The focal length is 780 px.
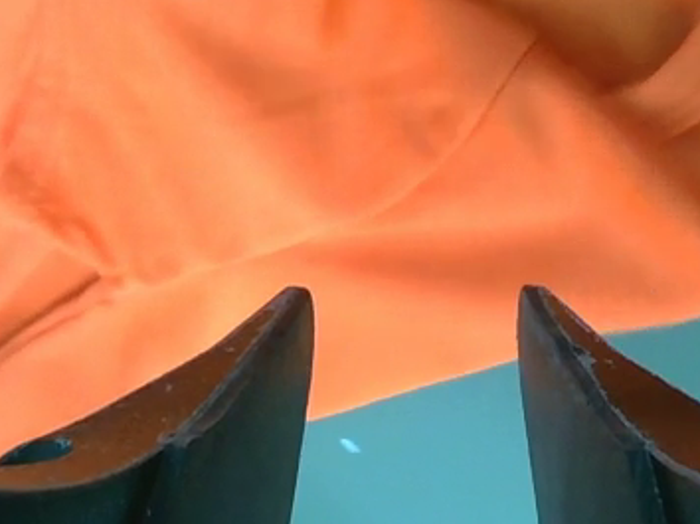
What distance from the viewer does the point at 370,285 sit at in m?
0.232

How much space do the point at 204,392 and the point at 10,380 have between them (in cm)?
36.8

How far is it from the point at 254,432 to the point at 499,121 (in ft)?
0.326

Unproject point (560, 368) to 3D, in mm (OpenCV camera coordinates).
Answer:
(29, 14, 104)

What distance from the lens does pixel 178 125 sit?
23.0 cm

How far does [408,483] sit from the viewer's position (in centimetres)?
31.2

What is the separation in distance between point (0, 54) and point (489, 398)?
19.7 cm

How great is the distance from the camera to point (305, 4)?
17.3 cm

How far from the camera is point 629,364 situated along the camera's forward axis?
3.97 inches

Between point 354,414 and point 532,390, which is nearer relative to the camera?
point 532,390

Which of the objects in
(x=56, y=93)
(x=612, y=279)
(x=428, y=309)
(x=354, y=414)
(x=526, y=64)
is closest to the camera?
(x=526, y=64)

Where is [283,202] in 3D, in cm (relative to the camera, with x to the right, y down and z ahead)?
(-1.8, -1.7, 21.6)

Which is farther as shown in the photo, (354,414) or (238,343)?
(354,414)

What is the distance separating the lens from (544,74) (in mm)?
160

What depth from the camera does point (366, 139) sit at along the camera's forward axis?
19.1 centimetres

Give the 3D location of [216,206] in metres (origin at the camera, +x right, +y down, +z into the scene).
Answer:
(-0.040, -0.017, 0.240)

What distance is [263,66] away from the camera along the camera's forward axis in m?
0.193

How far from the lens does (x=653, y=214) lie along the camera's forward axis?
163 millimetres

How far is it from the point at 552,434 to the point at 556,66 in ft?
0.277

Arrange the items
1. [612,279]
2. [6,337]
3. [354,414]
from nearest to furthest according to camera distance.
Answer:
[612,279]
[354,414]
[6,337]

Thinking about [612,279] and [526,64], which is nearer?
[526,64]

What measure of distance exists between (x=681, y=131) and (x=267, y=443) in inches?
4.17

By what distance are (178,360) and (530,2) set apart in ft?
0.715
